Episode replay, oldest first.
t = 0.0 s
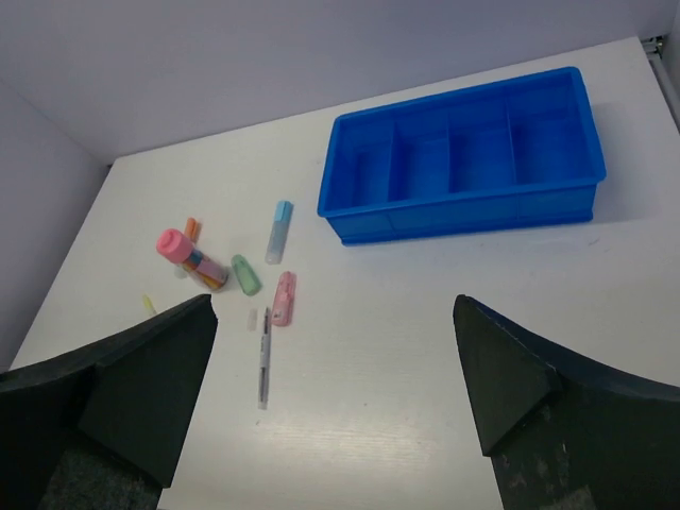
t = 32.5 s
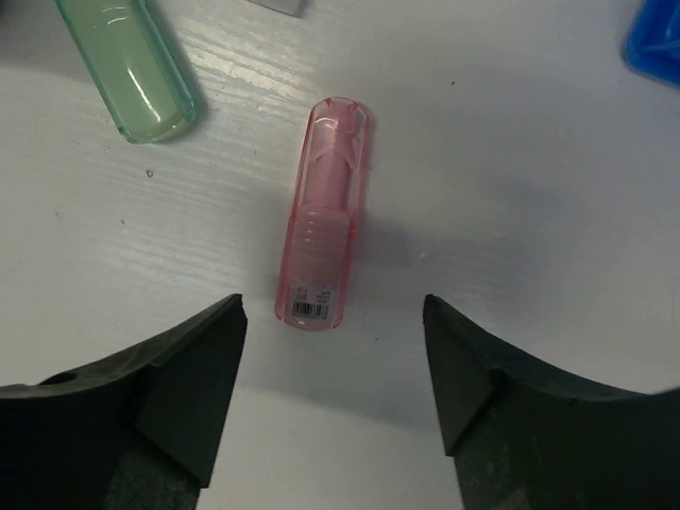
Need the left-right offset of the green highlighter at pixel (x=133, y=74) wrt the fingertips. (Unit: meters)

That's 0.063m left.

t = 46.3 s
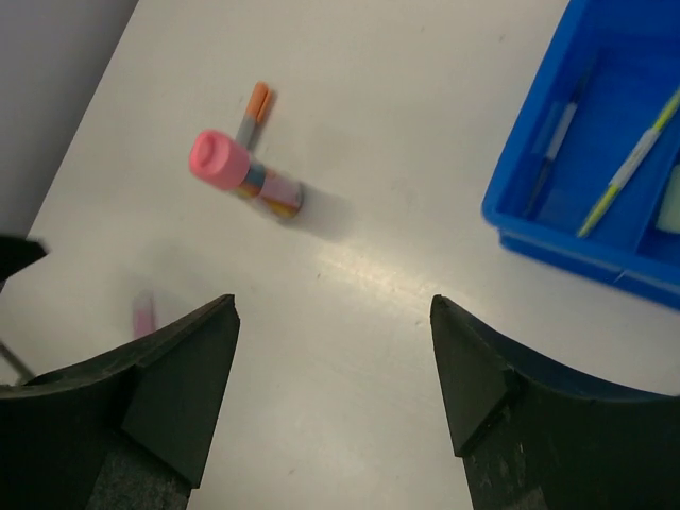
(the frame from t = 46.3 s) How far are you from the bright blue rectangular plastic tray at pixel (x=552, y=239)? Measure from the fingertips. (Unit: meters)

The gap is 0.167m.

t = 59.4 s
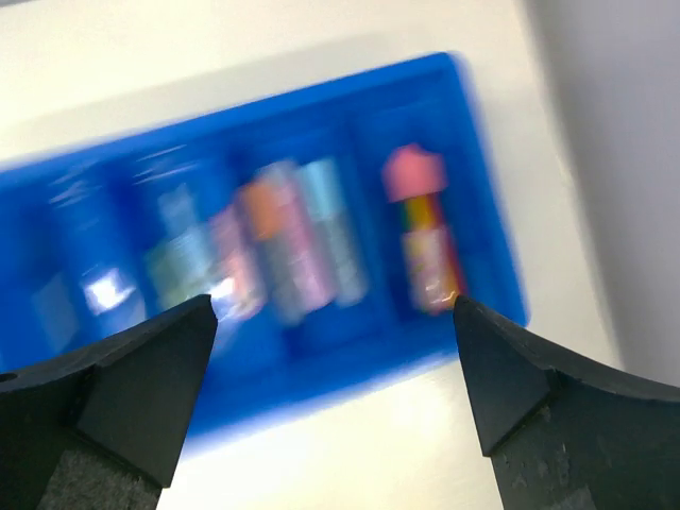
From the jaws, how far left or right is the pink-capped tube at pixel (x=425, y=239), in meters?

My estimate is 0.062m right.

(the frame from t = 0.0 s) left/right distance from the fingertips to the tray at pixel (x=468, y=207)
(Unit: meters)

Something like 0.151m right.

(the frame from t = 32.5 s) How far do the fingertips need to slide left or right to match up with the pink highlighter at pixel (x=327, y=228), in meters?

Approximately 0.002m left.

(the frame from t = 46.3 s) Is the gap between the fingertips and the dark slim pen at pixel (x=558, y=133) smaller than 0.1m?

No

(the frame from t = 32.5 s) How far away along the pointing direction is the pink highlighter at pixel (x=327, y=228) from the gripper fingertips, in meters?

Something like 0.020m.

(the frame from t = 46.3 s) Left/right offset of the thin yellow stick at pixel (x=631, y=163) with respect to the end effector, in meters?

0.215m right or so.

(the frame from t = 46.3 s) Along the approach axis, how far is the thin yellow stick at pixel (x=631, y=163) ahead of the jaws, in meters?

The thin yellow stick at pixel (x=631, y=163) is 0.168m ahead.

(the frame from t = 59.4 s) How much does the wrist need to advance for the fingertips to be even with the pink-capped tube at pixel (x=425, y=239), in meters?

I'd say 0.130m.

